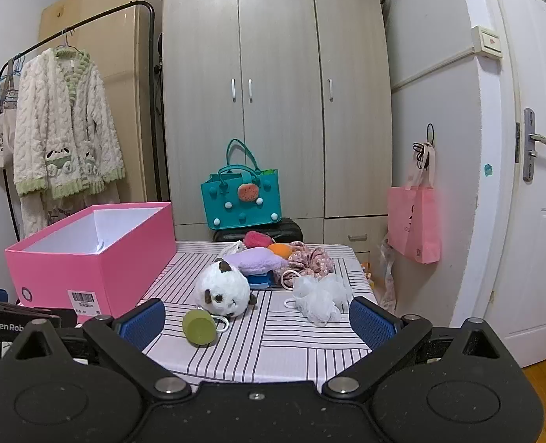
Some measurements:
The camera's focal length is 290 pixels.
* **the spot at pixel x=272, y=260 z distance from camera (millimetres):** 421
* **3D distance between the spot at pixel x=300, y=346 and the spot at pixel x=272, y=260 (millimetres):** 142
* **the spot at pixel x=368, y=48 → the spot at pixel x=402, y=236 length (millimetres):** 882
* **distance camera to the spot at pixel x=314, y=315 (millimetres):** 357
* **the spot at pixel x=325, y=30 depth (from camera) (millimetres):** 1123
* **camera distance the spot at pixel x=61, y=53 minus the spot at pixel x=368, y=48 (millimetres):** -344
